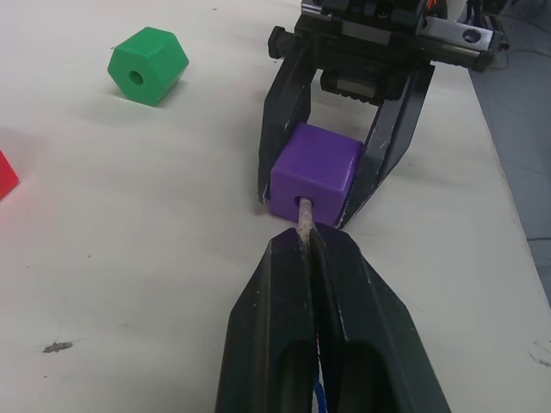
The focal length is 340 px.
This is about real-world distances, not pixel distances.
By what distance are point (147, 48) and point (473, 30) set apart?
0.14 meters

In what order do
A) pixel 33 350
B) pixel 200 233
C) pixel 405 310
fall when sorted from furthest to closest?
1. pixel 200 233
2. pixel 33 350
3. pixel 405 310

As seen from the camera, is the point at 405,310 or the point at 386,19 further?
the point at 386,19

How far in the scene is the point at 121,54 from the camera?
16.6 cm

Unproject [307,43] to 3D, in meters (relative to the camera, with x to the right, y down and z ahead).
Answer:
(0.014, -0.068, 0.142)

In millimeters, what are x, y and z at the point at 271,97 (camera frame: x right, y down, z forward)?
(-2, -43, 137)

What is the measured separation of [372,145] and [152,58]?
0.12 metres

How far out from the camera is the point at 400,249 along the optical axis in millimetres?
142

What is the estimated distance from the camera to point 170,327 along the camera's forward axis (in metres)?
0.11

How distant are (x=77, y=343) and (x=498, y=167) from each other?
0.21 m

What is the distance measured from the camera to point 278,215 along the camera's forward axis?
0.14 metres

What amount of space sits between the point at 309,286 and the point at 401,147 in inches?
3.17

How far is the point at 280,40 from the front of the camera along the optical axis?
0.504 ft

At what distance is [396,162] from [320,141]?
30 millimetres

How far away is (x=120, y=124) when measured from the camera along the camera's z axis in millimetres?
178

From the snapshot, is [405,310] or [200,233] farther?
[200,233]

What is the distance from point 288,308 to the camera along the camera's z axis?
61 millimetres

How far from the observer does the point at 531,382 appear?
0.11m

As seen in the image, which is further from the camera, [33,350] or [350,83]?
[350,83]

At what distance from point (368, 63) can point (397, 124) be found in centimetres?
3.1

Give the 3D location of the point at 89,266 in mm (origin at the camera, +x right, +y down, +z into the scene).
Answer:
(-67, 22, 121)

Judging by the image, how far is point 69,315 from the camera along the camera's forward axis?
0.11 metres

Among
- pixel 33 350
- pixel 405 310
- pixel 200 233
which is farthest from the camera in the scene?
pixel 200 233
